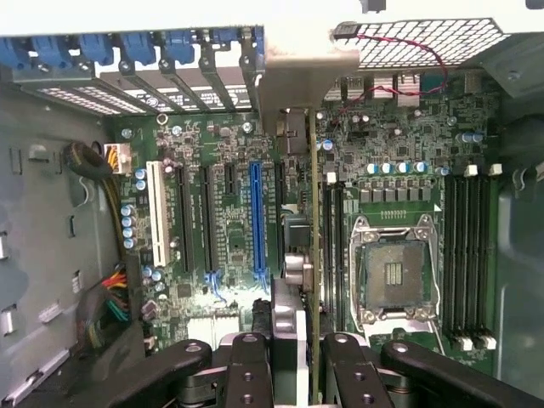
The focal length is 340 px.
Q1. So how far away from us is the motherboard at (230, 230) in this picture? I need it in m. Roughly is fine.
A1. 0.28 meters.

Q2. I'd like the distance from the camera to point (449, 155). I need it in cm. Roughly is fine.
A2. 28 centimeters.

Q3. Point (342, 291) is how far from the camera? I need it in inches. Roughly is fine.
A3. 11 inches.

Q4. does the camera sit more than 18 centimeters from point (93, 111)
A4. Yep.

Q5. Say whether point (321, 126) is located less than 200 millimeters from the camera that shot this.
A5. Nope.

